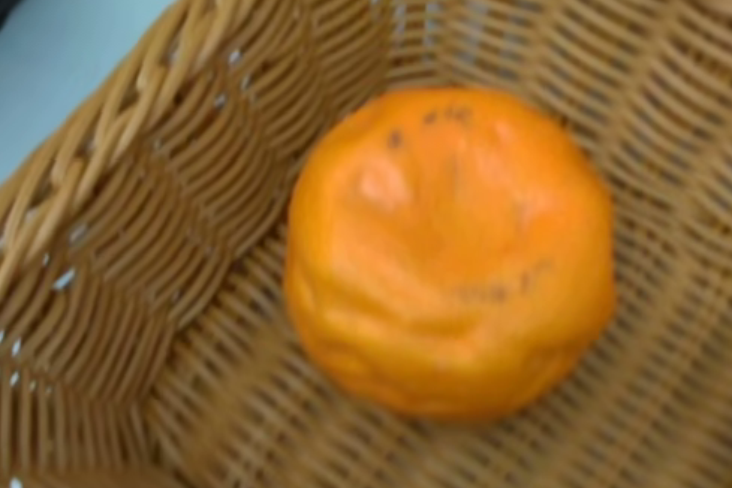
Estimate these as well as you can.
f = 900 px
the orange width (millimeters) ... 64
